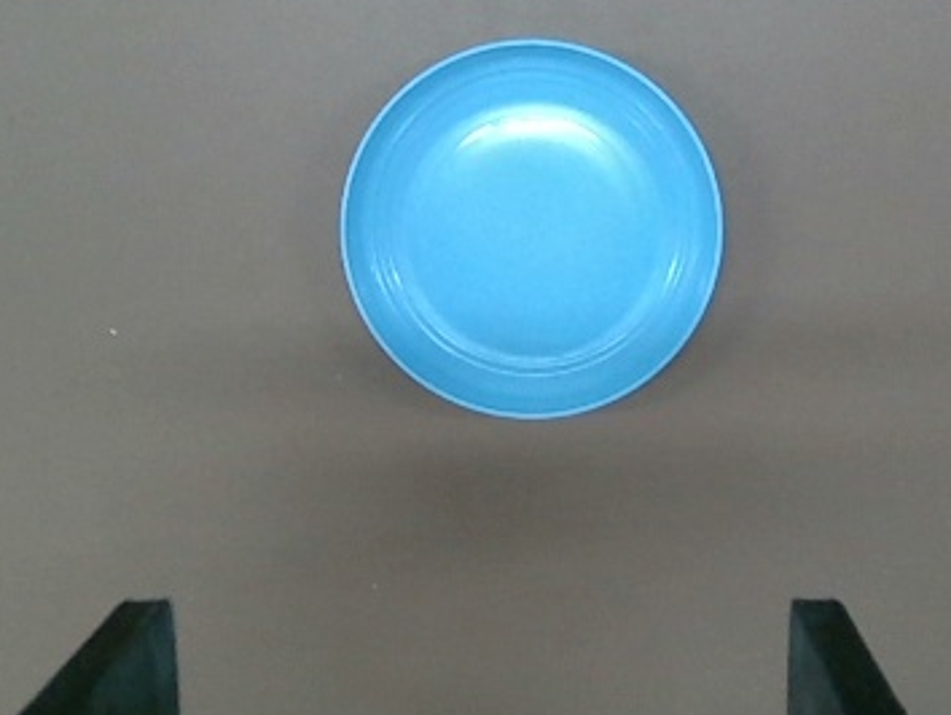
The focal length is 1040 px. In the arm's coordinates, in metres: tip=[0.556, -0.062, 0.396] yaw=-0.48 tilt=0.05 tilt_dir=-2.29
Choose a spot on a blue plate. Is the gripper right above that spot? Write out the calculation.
Blue plate: pixel (535, 232)
Where the gripper would land: (541, 245)
Offset right in the image ≈ -0.002 m
Offset up in the image ≈ 0.007 m
Image right, in the arm's axes = (cos(yaw), sin(yaw)) = (cos(-0.48), sin(-0.48)) = (0.887, -0.462)
Image up, in the arm's axes = (-sin(yaw), cos(yaw)) = (0.462, 0.887)
Move = offset right × image right + offset up × image up = -0.002 × (0.887, -0.462) + 0.007 × (0.462, 0.887) = (0.001, 0.007) m
New position = tip + move = (0.556, -0.062) + (0.001, 0.007) = (0.557, -0.055) m
Distance to move = √(0.001² + 0.007²) = 0.007 m
Lined up (within 0.02 m)? 0.007 < 0.02, so yes
